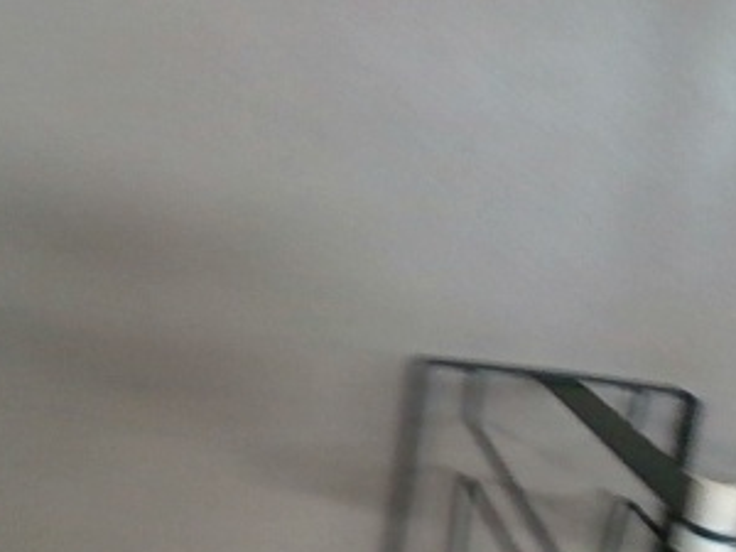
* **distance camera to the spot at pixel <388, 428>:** 446 millimetres
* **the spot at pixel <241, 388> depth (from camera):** 438 millimetres
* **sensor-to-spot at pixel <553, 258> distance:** 439 millimetres
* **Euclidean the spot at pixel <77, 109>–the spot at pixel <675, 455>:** 319 millimetres
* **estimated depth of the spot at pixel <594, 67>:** 428 millimetres
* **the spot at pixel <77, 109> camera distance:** 414 millimetres
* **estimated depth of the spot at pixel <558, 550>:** 460 millimetres
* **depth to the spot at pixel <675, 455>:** 458 millimetres
